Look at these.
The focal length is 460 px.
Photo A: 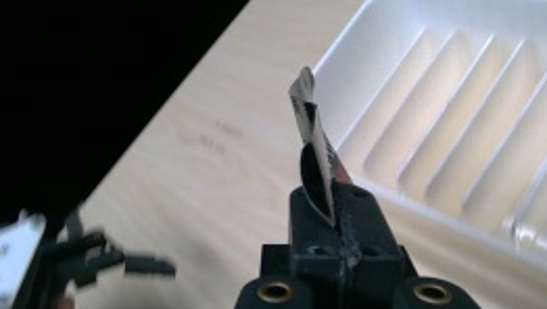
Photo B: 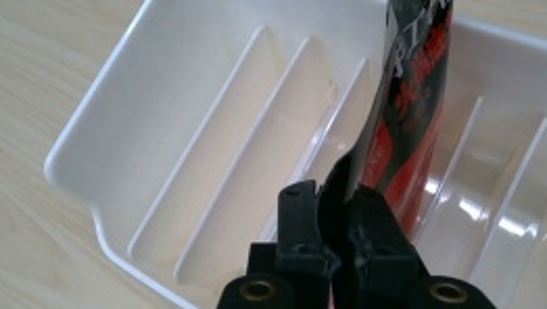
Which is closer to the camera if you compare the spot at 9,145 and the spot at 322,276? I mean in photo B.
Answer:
the spot at 322,276
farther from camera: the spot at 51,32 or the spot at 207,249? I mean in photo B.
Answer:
the spot at 51,32
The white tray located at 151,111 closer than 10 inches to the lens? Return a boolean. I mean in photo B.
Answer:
true
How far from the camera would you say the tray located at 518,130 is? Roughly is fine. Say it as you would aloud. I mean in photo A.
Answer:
eleven inches
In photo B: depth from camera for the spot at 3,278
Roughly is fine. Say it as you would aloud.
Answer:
eleven inches
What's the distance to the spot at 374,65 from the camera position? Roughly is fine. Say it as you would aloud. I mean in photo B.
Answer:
eight inches
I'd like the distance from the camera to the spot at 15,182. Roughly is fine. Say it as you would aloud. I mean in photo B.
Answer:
twelve inches
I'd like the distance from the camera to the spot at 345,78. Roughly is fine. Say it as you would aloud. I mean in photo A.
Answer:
fourteen inches
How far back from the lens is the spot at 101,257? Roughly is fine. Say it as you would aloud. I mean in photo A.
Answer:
fourteen inches
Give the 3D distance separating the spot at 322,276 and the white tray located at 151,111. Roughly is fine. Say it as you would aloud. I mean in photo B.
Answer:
six inches
